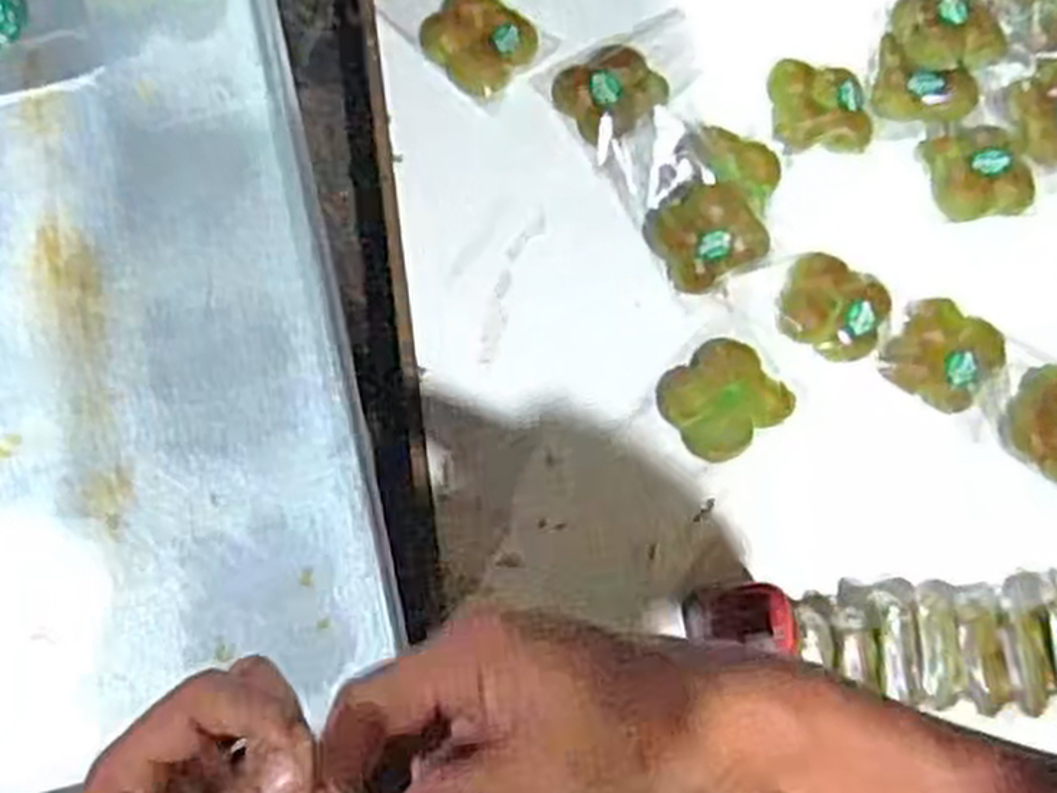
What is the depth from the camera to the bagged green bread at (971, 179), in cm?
121.8
